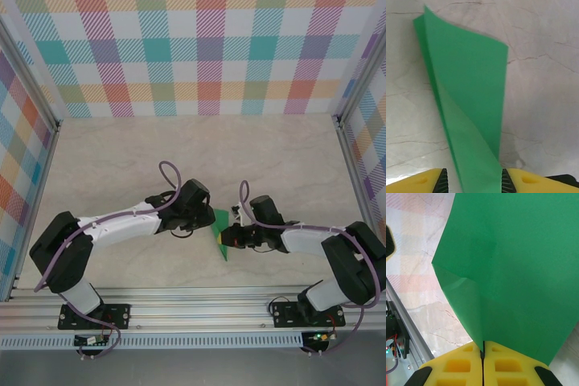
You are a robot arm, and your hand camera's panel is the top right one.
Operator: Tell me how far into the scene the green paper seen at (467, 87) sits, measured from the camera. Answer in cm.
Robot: around 17.7 cm
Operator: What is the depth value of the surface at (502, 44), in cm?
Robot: around 19.1 cm
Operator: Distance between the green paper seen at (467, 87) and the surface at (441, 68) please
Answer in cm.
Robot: around 2.6 cm
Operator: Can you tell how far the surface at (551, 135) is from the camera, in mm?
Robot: around 238 mm
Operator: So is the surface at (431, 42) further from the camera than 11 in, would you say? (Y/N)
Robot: N
